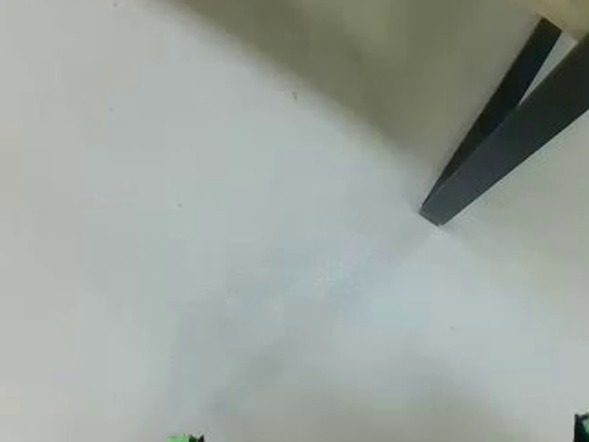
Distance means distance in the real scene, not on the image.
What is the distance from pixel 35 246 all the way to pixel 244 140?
0.09m

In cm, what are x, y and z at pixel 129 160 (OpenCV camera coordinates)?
(-6.2, -2.3, 24.4)

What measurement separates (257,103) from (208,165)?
30 mm

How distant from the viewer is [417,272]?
23.6 cm

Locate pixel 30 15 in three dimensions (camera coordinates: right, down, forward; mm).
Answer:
(-109, -86, 255)

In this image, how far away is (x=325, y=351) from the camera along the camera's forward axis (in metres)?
0.23

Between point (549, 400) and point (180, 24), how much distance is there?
0.657 ft

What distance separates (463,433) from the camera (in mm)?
226

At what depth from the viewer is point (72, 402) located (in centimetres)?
22.9

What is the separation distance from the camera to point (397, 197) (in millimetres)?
241

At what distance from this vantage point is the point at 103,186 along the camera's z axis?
0.24 meters

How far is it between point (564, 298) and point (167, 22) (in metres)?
0.18

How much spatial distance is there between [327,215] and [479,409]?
3.52 inches

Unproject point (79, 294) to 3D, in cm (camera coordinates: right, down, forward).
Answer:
(-7.9, 2.6, 23.6)

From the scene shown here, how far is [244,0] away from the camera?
255mm

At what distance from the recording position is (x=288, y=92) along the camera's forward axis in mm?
248

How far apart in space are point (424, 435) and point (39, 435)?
141 millimetres

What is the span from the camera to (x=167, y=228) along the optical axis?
24.0cm
